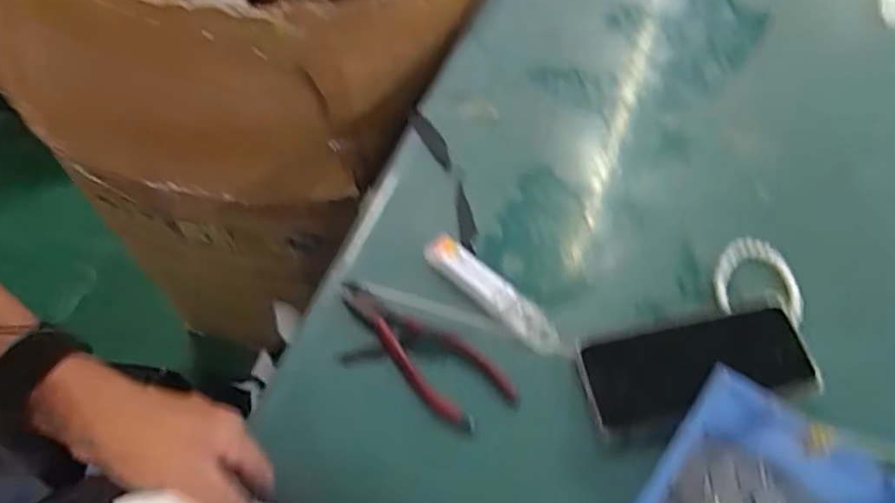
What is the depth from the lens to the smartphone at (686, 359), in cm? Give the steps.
Opposite edges: (586, 396), (804, 342)
True span across the view: about 16.3 cm
Span in the image = sqrt((804 - 586)^2 + (396 - 342)^2) = 225 px
Focal length: about 640 px
Distance from the camera = focal length * true span / span in the image = 640 * 16.3 / 225 = 46.4 cm
